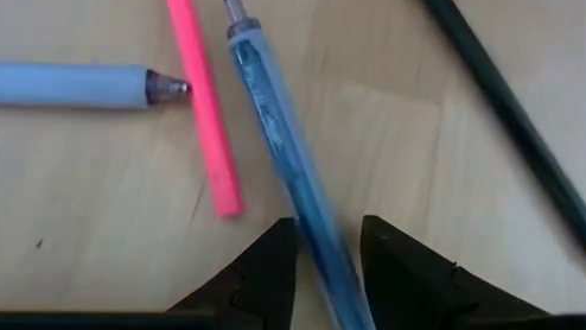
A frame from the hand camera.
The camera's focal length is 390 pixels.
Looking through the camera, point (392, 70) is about 112 millimetres away.
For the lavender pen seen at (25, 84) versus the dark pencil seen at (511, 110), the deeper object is the dark pencil.
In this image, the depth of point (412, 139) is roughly 109 millimetres.
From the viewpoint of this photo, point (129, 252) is 91 millimetres away.
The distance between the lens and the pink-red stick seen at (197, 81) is 98 millimetres.
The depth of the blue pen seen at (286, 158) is 97 millimetres.
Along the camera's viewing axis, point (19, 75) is 92 millimetres out.
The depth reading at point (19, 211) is 91 millimetres.
